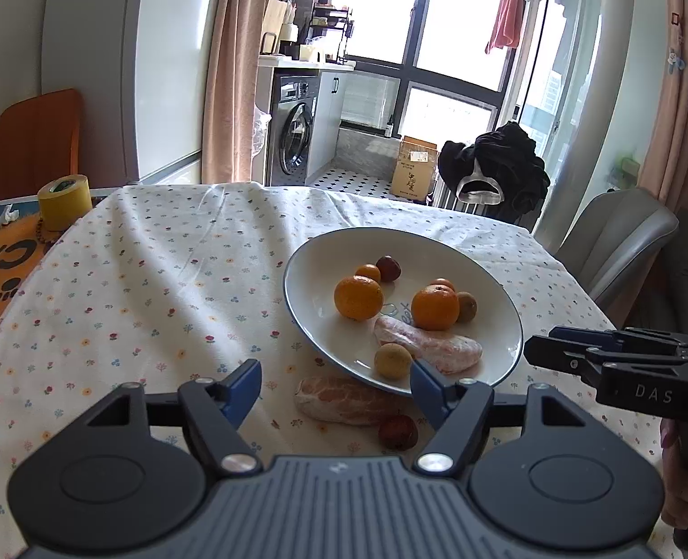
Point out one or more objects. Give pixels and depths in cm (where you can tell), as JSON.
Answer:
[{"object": "plate", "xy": [305, 318]}, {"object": "yellow tape roll", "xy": [65, 195], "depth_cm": 30.3}, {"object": "flowered tablecloth", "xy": [161, 273], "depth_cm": 26.9}, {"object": "small dark red fruit", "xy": [397, 431], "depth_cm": 18.7}]

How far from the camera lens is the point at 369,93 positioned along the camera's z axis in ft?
8.236

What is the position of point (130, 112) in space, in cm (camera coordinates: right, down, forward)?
(-55.7, -44.3, 67.2)

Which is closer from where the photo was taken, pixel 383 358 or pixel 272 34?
pixel 383 358

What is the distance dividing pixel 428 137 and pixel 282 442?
2.852m

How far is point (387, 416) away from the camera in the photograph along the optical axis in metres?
0.198

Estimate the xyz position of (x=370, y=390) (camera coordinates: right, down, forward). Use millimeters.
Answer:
(17, 71, 208)

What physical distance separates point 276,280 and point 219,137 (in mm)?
977

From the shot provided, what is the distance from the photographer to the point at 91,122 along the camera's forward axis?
0.677m

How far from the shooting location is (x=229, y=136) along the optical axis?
106.9 cm

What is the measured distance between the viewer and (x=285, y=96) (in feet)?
4.856

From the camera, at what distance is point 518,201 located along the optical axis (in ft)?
3.524

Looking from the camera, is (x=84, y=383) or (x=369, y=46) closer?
(x=84, y=383)

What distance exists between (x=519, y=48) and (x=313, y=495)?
2730mm

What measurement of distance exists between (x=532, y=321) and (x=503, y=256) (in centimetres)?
13.2

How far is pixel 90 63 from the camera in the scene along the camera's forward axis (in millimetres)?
584

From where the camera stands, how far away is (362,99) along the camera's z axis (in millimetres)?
2550

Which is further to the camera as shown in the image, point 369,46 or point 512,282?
point 369,46
